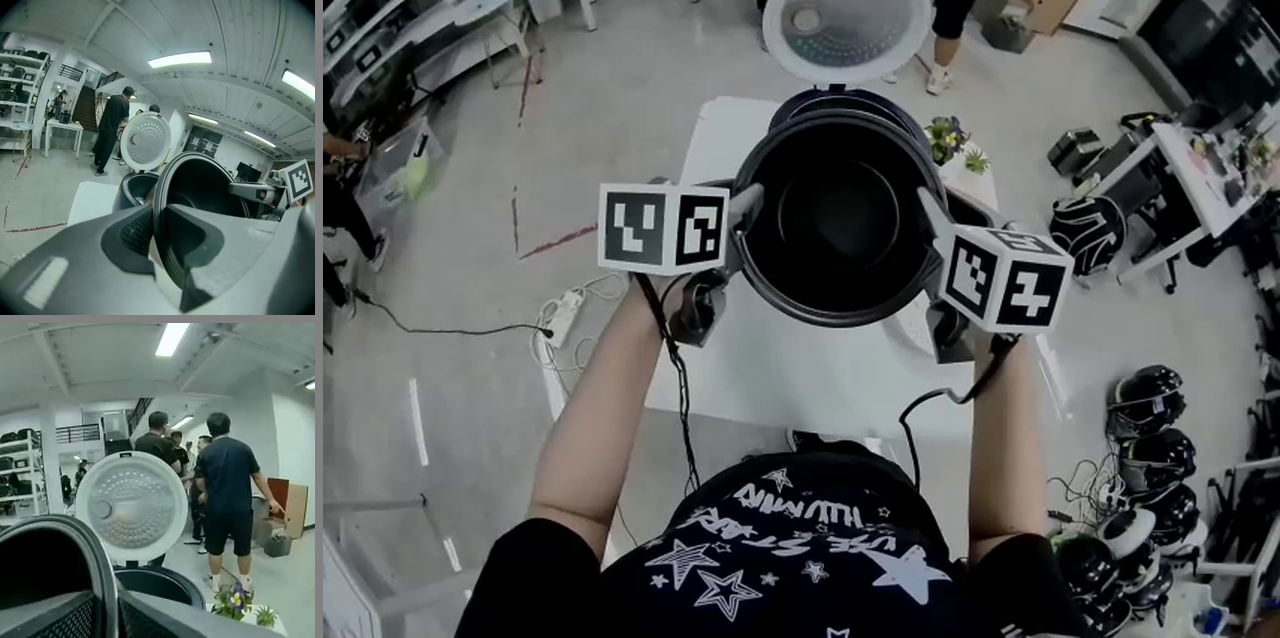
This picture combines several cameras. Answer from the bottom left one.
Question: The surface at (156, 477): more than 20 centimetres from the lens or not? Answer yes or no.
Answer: yes

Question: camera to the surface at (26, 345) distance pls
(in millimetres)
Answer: 1532 millimetres

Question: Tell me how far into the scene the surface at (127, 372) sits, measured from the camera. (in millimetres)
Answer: 2798 millimetres

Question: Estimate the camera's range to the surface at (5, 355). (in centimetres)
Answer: 150.6 centimetres

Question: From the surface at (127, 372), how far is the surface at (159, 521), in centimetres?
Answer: 307.4 centimetres

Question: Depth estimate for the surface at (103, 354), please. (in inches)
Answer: 86.7 inches

